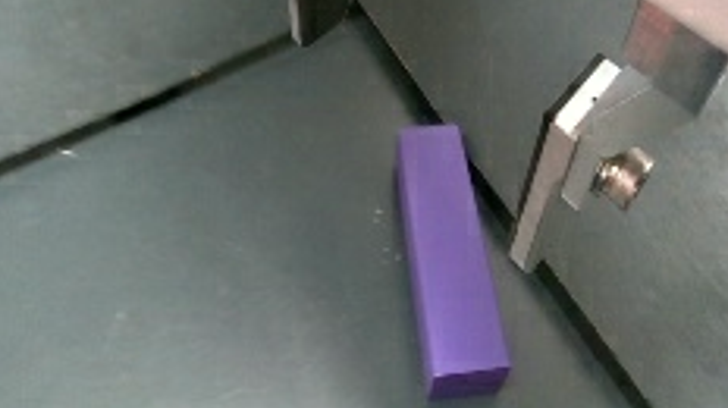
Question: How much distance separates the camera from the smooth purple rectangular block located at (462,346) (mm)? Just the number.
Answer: 197

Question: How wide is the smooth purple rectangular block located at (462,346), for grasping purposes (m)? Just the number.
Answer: 0.032

